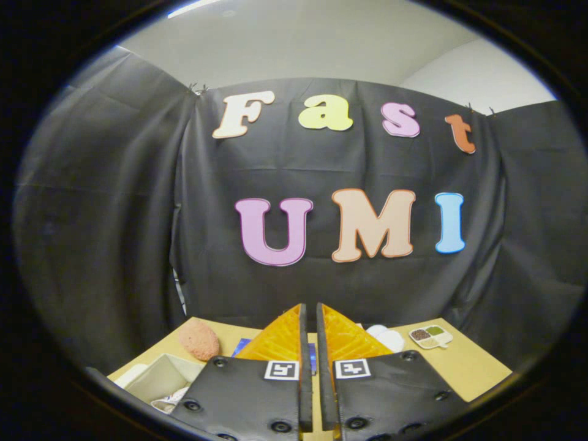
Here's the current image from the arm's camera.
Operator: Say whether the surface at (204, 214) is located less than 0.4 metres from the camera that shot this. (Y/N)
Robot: N.
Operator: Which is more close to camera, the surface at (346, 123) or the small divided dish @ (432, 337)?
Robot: The small divided dish @ (432, 337).
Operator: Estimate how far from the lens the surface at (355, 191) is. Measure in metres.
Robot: ~0.786 metres.
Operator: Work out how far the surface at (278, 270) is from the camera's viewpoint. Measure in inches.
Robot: ~31.6 inches.
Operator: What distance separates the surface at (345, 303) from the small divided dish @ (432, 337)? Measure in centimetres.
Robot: ~41.6 centimetres.
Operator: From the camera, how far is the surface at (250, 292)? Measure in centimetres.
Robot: ~81.0 centimetres.
